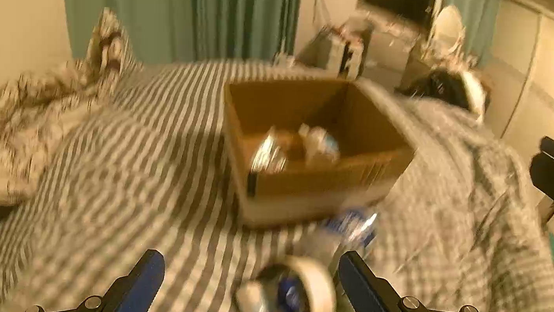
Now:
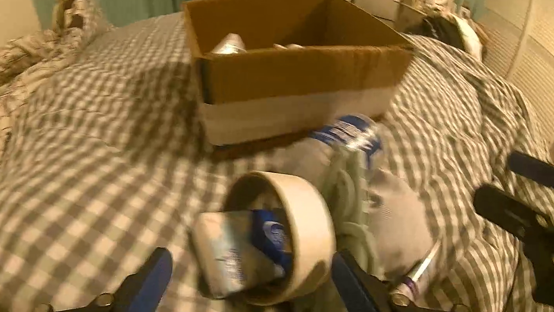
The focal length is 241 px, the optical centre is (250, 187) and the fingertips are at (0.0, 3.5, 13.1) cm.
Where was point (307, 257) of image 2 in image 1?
out of view
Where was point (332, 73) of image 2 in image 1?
[346, 180]
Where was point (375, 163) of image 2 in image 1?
[370, 248]
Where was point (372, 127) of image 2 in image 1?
[372, 216]
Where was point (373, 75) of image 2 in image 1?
[377, 177]
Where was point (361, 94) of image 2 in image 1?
[366, 188]
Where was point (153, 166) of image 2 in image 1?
[200, 238]
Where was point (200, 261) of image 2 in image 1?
out of view
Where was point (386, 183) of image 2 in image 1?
[376, 264]
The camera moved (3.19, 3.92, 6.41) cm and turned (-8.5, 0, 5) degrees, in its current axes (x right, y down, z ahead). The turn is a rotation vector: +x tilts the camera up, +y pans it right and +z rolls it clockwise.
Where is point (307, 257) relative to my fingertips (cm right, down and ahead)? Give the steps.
Same point in image 1: out of view, so can't triangulate
Depth: about 11.2 cm
Right of the camera: about 2.8 cm
Down from the camera: about 3.4 cm
Offset = (right, down, depth) - fingertips = (2.8, 3.4, 11.2) - (0.0, 3.5, 13.1) = (2.8, -0.1, -1.9) cm
Is that point where the fingertips would close? maybe
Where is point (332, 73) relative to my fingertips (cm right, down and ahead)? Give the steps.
Same point in image 1: (346, 180)
Lens distortion: too large to triangulate
Depth: about 17.2 cm
Right of the camera: about 6.6 cm
Down from the camera: about -9.2 cm
Offset = (right, down, depth) - fingertips = (6.6, -9.2, 17.2) - (0.0, 3.5, 13.1) = (6.6, -12.7, 4.1) cm
Is that point where the fingertips would close? no
